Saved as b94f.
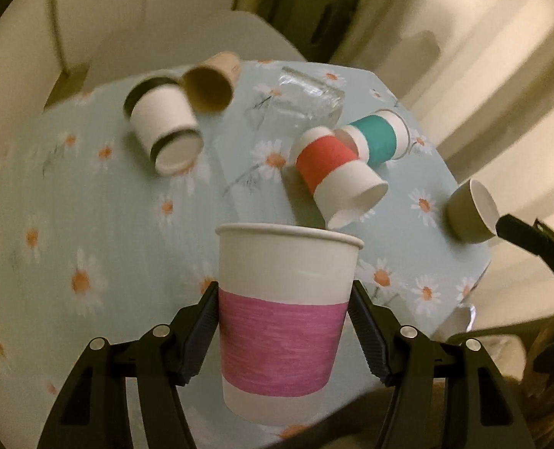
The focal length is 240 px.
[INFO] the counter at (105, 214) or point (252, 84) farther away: Point (252, 84)
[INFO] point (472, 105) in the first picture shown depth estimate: 513 mm
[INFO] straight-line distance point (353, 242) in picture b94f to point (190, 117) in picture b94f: 194 mm
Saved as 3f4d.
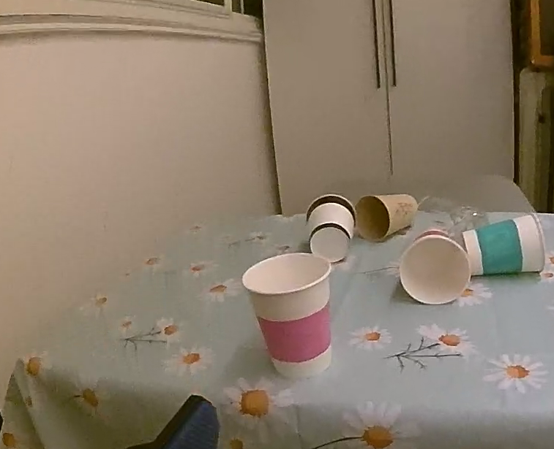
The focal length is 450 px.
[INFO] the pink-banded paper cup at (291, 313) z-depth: 343 mm
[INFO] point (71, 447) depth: 461 mm
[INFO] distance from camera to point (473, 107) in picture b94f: 512 mm
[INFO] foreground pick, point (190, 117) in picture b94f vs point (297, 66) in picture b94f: Point (190, 117) in picture b94f
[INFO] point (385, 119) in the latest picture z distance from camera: 1743 mm
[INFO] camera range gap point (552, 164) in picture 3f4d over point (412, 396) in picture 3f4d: 878 mm
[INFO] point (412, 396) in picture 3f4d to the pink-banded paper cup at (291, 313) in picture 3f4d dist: 115 mm
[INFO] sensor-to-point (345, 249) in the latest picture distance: 596 mm
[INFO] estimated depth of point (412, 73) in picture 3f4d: 1649 mm
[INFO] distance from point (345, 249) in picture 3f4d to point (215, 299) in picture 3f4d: 185 mm
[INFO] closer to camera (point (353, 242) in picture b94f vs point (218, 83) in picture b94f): Point (353, 242) in picture b94f
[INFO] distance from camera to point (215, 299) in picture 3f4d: 553 mm
